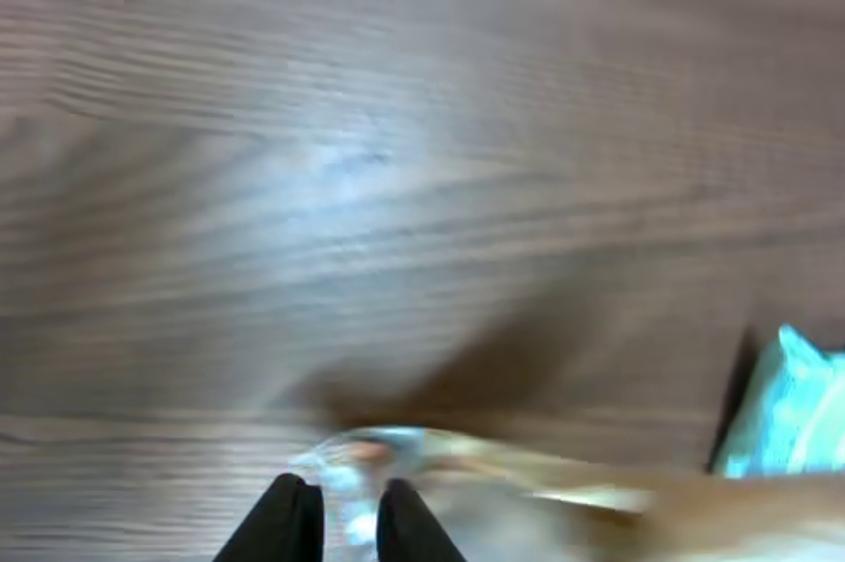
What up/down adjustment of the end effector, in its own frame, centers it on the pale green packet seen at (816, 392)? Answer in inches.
Down: 3.7 inches.
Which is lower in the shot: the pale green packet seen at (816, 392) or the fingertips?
The fingertips.
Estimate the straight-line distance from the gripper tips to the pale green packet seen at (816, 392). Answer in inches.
12.3 inches.
